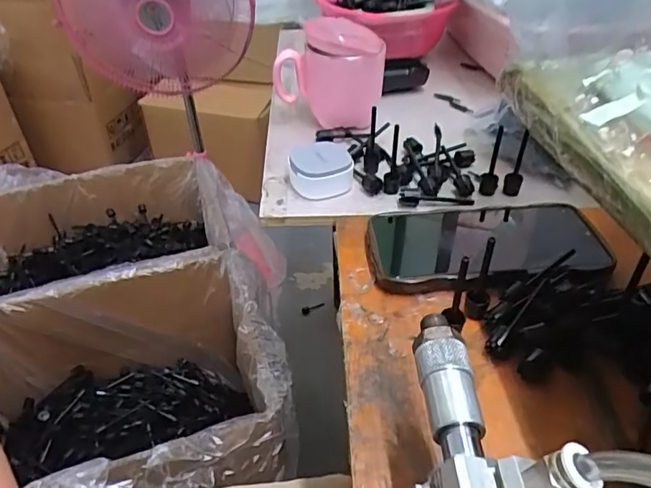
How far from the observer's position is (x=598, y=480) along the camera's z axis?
152 millimetres

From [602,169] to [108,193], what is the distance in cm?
95.8

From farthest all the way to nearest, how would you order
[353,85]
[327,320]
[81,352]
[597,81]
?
1. [327,320]
2. [81,352]
3. [353,85]
4. [597,81]

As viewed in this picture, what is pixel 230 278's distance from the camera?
2.511 feet

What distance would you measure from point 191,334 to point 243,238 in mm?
263

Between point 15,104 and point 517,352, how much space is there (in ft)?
6.05

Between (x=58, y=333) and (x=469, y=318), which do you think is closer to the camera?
(x=469, y=318)

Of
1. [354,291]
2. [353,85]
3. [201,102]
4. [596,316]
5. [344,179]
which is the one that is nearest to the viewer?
[596,316]

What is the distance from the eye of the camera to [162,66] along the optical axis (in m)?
0.99

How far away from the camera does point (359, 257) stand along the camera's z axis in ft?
1.26

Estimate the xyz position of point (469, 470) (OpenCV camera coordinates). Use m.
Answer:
(0.046, 0.072, 0.166)

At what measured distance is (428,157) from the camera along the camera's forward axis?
48.2 cm

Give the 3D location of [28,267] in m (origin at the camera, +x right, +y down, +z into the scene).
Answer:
(-0.574, 0.045, 0.989)

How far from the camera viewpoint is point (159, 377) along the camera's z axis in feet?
2.83

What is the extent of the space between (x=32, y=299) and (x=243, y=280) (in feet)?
0.99

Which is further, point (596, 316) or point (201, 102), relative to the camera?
point (201, 102)

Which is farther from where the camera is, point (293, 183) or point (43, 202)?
point (43, 202)

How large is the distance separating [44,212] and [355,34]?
80.6 centimetres

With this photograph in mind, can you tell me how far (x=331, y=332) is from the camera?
4.239 ft

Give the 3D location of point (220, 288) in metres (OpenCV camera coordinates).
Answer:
(-0.165, 0.070, 0.811)

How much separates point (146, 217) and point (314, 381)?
58.0 centimetres

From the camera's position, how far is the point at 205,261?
78.6cm

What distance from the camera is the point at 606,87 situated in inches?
10.23
